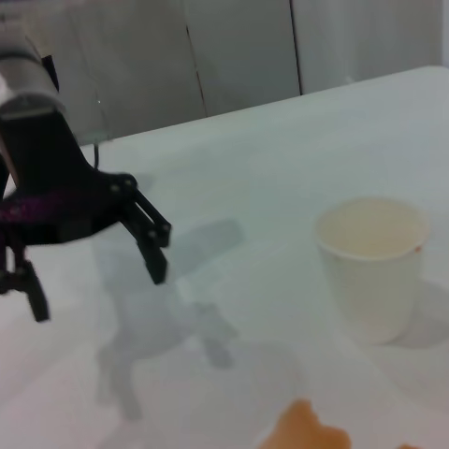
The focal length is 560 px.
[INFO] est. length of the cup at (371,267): 0.10 m
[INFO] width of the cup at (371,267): 0.06 m
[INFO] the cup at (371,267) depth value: 0.36 m
